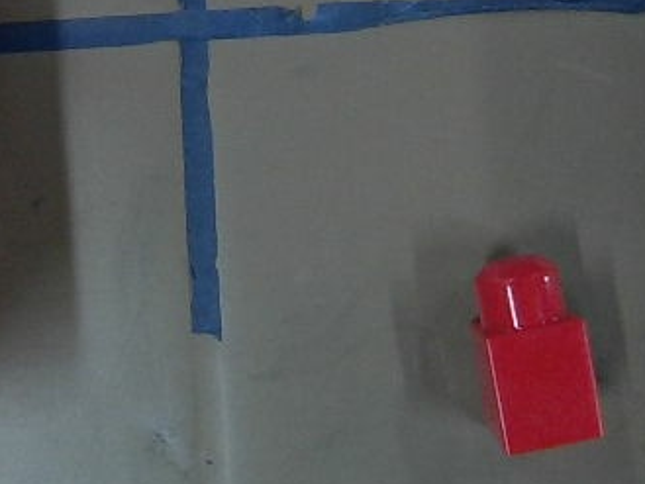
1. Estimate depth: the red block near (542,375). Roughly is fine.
about 28 cm
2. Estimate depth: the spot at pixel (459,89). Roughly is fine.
about 30 cm
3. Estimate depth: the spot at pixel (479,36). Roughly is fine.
about 30 cm
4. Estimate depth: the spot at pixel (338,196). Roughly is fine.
about 30 cm
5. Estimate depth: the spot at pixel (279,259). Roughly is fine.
about 31 cm
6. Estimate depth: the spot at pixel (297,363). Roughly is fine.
about 31 cm
